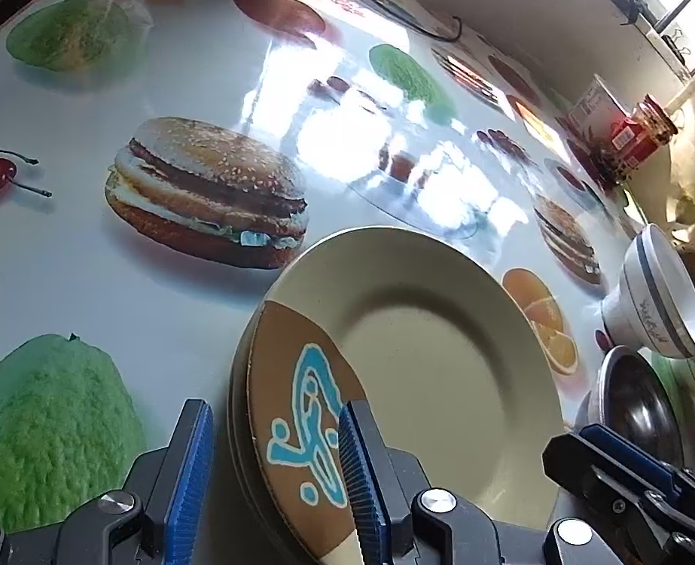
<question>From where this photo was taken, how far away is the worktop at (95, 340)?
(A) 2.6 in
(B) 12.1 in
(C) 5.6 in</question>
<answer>(C) 5.6 in</answer>
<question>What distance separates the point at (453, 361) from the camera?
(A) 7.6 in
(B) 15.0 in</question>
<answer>(A) 7.6 in</answer>
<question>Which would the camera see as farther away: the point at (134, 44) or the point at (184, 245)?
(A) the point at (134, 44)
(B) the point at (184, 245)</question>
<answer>(A) the point at (134, 44)</answer>
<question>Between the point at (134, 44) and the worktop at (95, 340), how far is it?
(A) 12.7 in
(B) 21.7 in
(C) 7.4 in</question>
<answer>(C) 7.4 in</answer>
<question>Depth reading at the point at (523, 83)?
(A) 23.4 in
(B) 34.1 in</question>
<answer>(A) 23.4 in</answer>
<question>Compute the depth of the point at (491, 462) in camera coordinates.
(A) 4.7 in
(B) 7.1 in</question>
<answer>(B) 7.1 in</answer>
